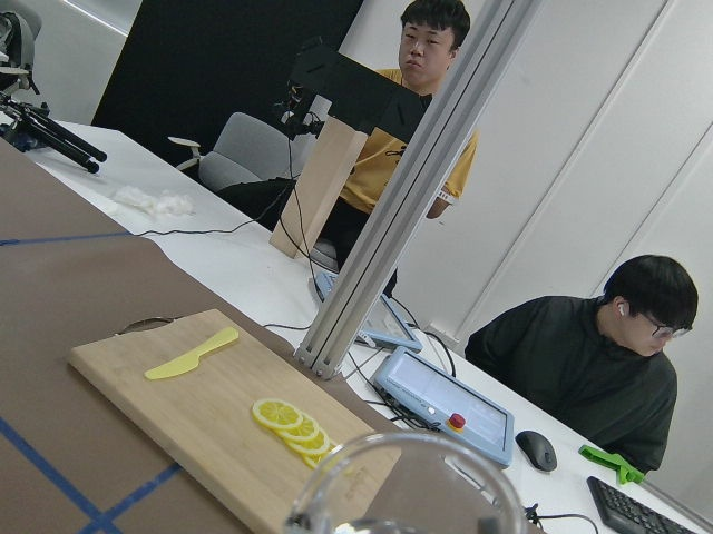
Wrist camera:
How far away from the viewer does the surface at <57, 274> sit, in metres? 0.670m.
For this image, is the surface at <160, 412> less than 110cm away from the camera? Yes.
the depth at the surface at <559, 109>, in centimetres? 234.6cm.
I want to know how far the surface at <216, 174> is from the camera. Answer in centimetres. 256.3cm.
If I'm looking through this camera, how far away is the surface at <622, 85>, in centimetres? 225.0cm.
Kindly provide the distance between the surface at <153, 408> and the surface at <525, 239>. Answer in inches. 87.1in.
